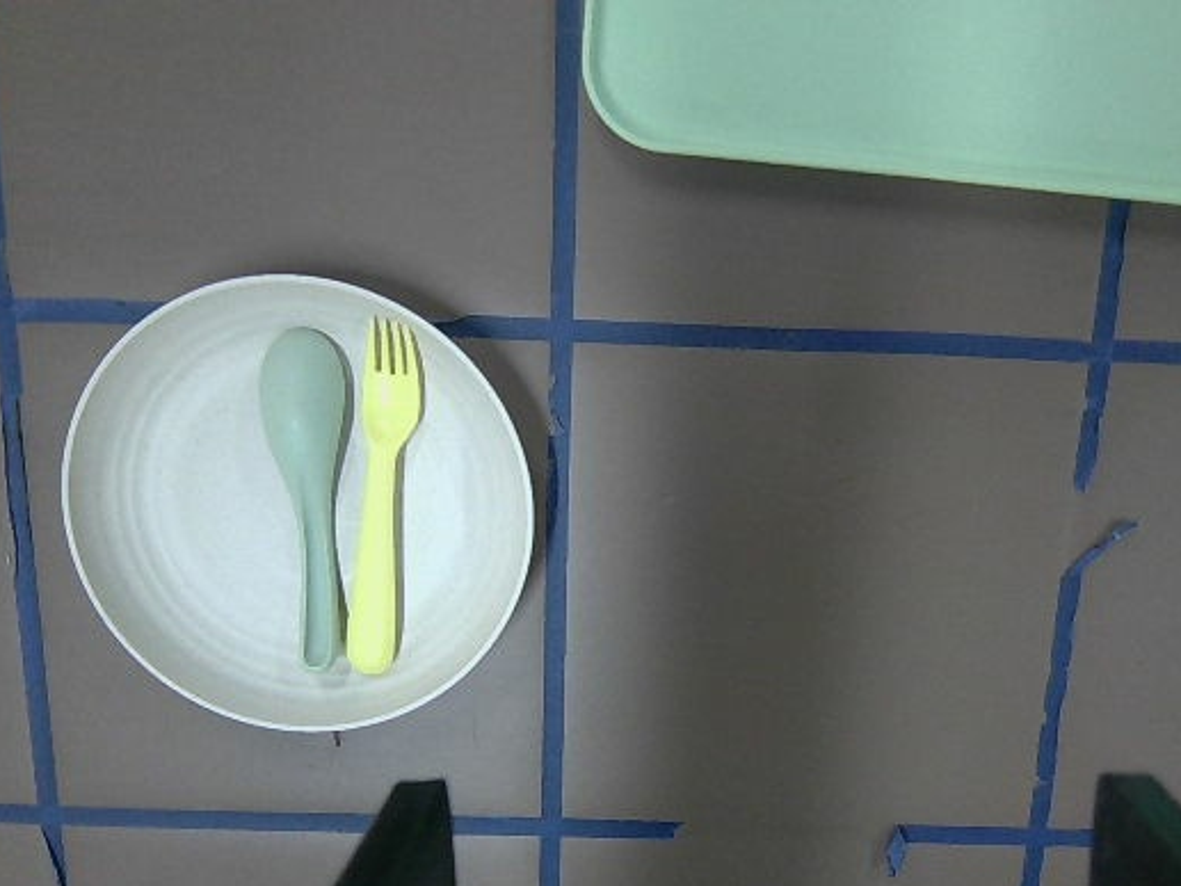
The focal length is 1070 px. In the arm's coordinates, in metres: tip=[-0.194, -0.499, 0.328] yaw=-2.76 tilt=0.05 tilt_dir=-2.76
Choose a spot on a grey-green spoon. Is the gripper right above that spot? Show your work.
Grey-green spoon: at (300, 382)
Spot straight below the gripper: (696, 481)
Offset right in the image ≈ -0.166 m
Offset up in the image ≈ 0.048 m
Image right, in the arm's axes = (cos(yaw), sin(yaw)) = (cos(-2.76), sin(-2.76)) = (-0.928, -0.372)
Image up, in the arm's axes = (-sin(yaw), cos(yaw)) = (0.372, -0.928)
Move = offset right × image right + offset up × image up = -0.166 × (-0.928, -0.372) + 0.048 × (0.372, -0.928) = (0.172, 0.017) m
Target = tip + move = (-0.194, -0.499) + (0.172, 0.017) = (-0.022, -0.482) m
Distance to move = √(0.172² + 0.017²) = 0.173 m
Lined up (within 0.02 m)? 0.173 ≥ 0.02, so no
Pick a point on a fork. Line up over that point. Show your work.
Fork: at (391, 359)
Spot straight below the gripper: (696, 481)
Offset right in the image ≈ -0.128 m
Offset up in the image ≈ 0.057 m
Image right, in the arm's axes = (cos(yaw), sin(yaw)) = (cos(-2.76), sin(-2.76)) = (-0.928, -0.372)
Image up, in the arm's axes = (-sin(yaw), cos(yaw)) = (0.372, -0.928)
Move = offset right × image right + offset up × image up = -0.128 × (-0.928, -0.372) + 0.057 × (0.372, -0.928) = (0.140, -0.005) m
Target = tip + move = (-0.194, -0.499) + (0.140, -0.005) = (-0.054, -0.504) m
Distance to move = √(0.140² + (-0.005)²) = 0.140 m
Lined up already (within 0.02 m)? 0.140 ≥ 0.02, so no
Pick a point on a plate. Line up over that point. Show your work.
Plate: at (179, 514)
Spot straight below the gripper: (696, 481)
Offset right in the image ≈ -0.229 m
Offset up in the image ≈ -0.009 m
Image right, in the arm's axes = (cos(yaw), sin(yaw)) = (cos(-2.76), sin(-2.76)) = (-0.928, -0.372)
Image up, in the arm's axes = (-sin(yaw), cos(yaw)) = (0.372, -0.928)
Move = offset right × image right + offset up × image up = -0.229 × (-0.928, -0.372) + (-0.009) × (0.372, -0.928) = (0.209, 0.094) m
Target = tip + move = (-0.194, -0.499) + (0.209, 0.094) = (0.015, -0.405) m
Distance to move = √(0.209² + 0.094²) = 0.229 m
Lined up already (within 0.02 m)? 0.229 ≥ 0.02, so no
